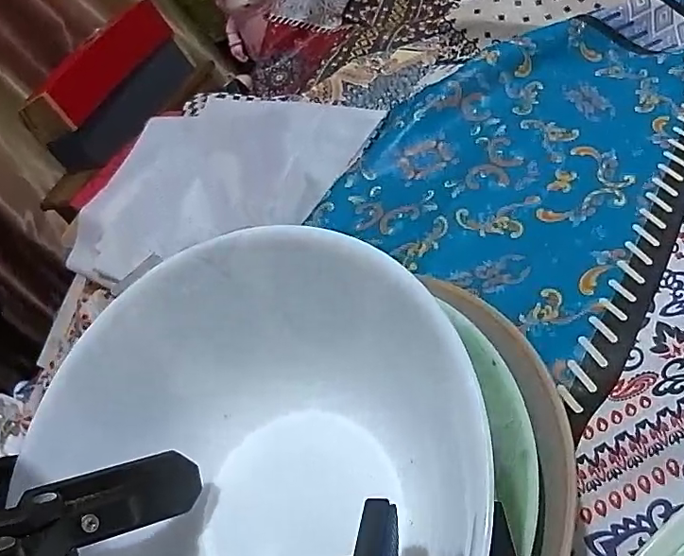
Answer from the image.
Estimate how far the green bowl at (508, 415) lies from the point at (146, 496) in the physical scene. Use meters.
0.102 m

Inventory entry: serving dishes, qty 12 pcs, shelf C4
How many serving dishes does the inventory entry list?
The entry lists 12 pcs of serving dishes.

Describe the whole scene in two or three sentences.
Black gripper parts reach in from the bottom over a white dish, with a green one and a tan one showing behind it. Beyond them are a white sheet, a blue piece with yellow scrollwork and a white-stitched dark border, and other patterned fabrics. A red and dark box-like object sits at the upper left by a brown curtain-like backdrop.

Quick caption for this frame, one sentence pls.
A gripper is positioned at a stack of round dishes, the top one white, with patterned fabrics spread out behind it.

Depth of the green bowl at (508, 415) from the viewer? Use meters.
0.132 m

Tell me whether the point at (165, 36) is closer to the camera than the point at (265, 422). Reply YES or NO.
NO

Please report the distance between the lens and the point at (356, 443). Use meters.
0.154 m

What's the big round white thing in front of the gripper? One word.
Bowl

